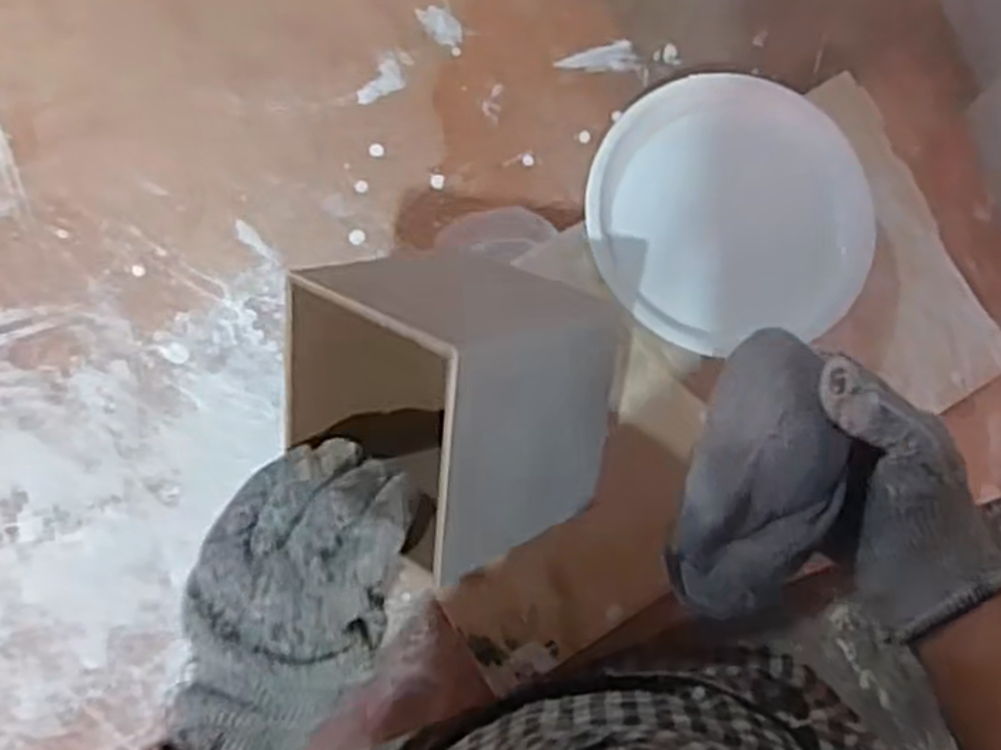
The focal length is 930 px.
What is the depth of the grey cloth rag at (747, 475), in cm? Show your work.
Edge pixels: (805, 342), (716, 621)
Physical size ≈ 13.2 cm
Size in pixels = √((805 − 716)² + (621 − 342)²) = 293 px
Distance from the camera = focal length × physical size / size in pixels = 930 × 13.2 / 293 = 41.9 cm
